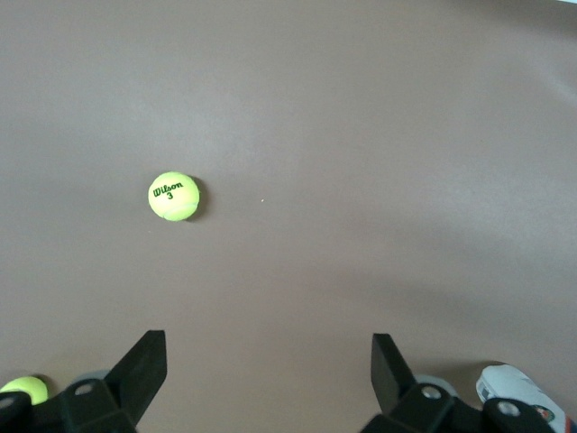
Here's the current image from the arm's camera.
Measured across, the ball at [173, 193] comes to 7 centimeters.
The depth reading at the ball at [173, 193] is 47 centimeters.
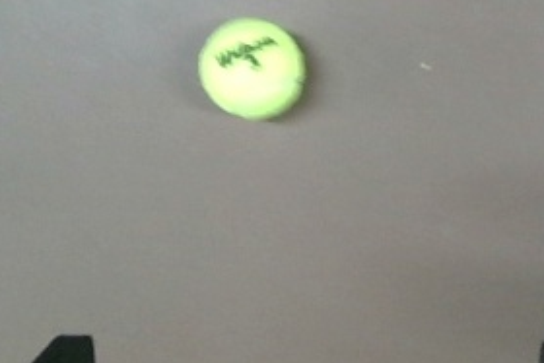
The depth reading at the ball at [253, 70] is 50 centimeters.
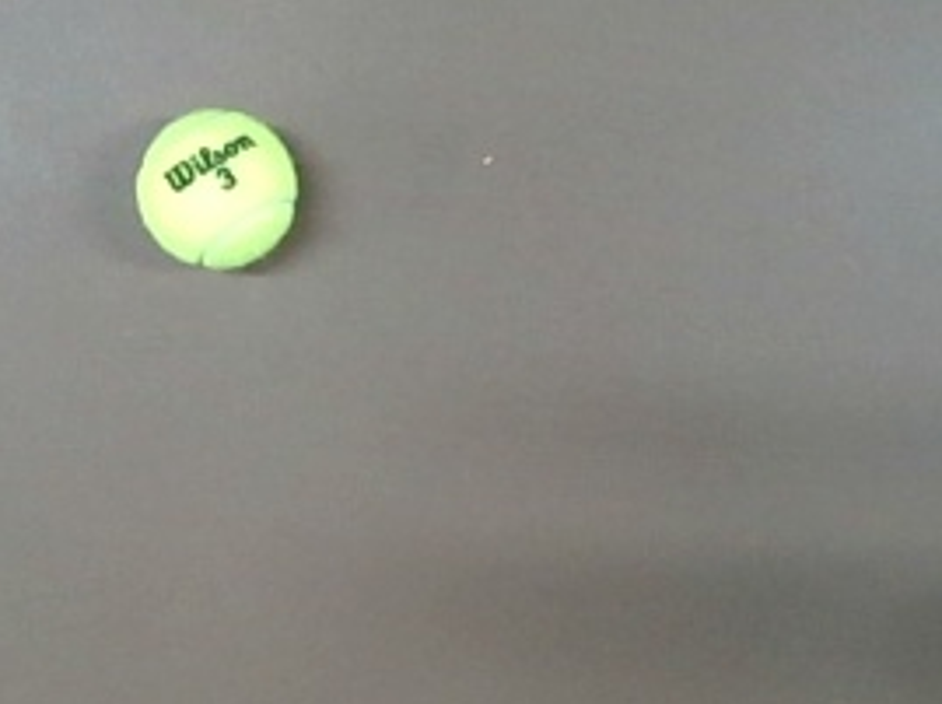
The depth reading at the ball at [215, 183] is 57 centimeters.
